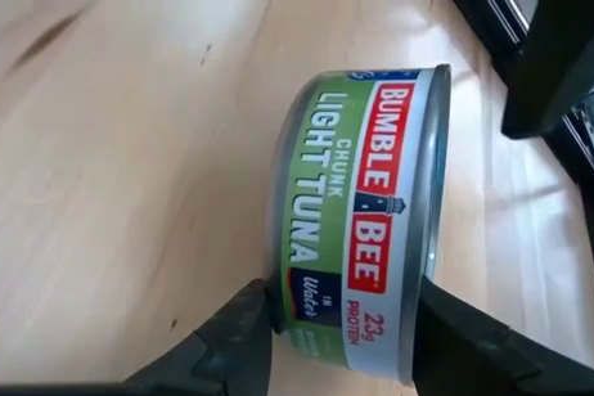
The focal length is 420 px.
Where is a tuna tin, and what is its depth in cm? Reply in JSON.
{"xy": [363, 139], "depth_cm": 8.5}
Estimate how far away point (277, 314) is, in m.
0.095
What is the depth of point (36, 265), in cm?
8.8
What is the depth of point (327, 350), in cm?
9.6
